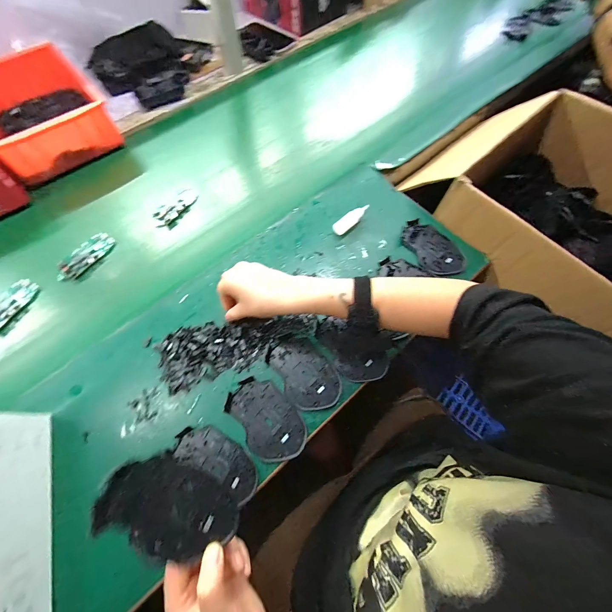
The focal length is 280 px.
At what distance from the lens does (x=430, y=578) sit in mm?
218

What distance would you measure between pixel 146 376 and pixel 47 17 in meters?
0.84

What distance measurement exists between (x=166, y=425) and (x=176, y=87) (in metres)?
0.70

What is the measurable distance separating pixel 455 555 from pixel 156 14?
1.20 meters

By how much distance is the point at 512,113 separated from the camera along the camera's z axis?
21.75 inches

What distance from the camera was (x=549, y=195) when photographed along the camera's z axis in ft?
1.75

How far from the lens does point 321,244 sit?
47.9cm

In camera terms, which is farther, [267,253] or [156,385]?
[267,253]

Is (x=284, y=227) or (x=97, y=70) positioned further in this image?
(x=97, y=70)

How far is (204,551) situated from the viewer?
240 millimetres

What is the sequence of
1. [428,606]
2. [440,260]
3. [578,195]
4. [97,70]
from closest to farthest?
[428,606], [440,260], [578,195], [97,70]

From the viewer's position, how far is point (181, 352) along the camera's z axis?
0.39 metres

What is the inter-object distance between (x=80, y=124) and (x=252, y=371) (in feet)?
1.86

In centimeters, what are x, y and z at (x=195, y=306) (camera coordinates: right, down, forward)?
(-17.5, 0.0, 43.4)

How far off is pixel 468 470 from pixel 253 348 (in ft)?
1.03

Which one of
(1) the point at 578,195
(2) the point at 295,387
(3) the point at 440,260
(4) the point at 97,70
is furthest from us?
(4) the point at 97,70

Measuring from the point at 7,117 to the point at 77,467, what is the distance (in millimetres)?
763

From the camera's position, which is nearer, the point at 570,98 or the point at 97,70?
the point at 570,98

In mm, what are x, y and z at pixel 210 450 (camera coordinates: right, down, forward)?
(-122, 184, 349)

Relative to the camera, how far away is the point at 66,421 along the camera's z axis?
0.36m

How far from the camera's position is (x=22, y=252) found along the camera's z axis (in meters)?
0.49

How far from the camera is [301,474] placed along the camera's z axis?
1.744 feet

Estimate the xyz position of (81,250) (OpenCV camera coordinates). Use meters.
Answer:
(-0.383, -0.094, 0.469)
